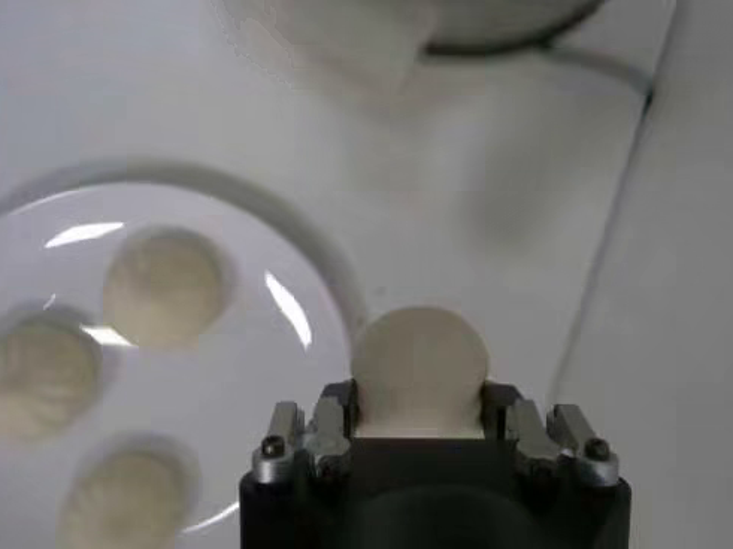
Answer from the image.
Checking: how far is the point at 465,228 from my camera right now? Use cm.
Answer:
Around 48 cm.
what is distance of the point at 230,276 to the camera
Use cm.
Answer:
Roughly 43 cm.
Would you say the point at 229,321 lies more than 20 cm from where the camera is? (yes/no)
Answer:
Yes
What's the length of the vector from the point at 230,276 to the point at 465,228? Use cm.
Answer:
Somewhere around 23 cm.
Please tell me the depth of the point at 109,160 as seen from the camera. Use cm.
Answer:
Around 41 cm.
